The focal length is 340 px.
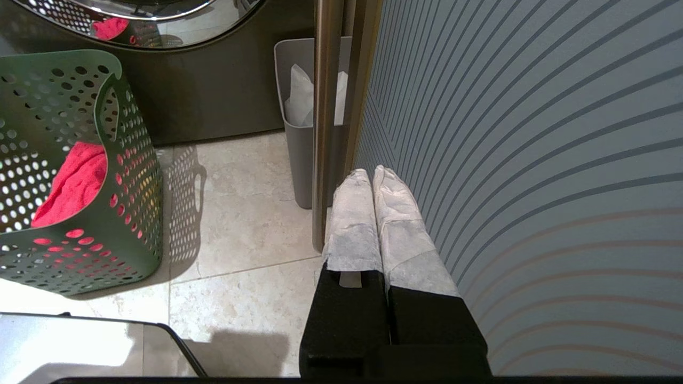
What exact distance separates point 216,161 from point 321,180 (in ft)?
1.651

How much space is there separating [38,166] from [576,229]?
946 millimetres

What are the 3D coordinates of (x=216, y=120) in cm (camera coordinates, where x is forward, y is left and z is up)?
(86.3, 31.6, 18.1)

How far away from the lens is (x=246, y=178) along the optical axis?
2.878ft

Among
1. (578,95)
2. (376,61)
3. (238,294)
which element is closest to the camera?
(578,95)

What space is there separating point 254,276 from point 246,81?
44.3 centimetres

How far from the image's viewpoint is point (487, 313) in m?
0.263

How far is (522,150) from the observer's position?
0.201 meters

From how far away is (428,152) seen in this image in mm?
310

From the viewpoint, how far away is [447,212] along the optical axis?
296 millimetres

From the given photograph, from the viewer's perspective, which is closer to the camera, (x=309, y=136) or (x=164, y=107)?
(x=309, y=136)

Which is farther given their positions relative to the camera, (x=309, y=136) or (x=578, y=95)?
(x=309, y=136)

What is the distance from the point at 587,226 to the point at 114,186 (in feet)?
1.999

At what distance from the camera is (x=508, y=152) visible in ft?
0.697

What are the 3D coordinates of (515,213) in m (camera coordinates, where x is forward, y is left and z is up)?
(0.217, -0.109, -0.013)

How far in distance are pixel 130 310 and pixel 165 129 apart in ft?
1.402

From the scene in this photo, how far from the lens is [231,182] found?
2.853 feet

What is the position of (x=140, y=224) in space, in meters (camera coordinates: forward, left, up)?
(0.630, 0.371, -0.058)

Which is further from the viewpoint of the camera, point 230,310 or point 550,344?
point 230,310

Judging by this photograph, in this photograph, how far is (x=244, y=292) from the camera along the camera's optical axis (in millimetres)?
723

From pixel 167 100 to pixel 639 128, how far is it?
0.853 metres

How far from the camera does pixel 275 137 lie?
958 mm

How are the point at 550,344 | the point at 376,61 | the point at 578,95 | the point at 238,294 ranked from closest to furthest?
the point at 578,95 < the point at 550,344 < the point at 376,61 < the point at 238,294
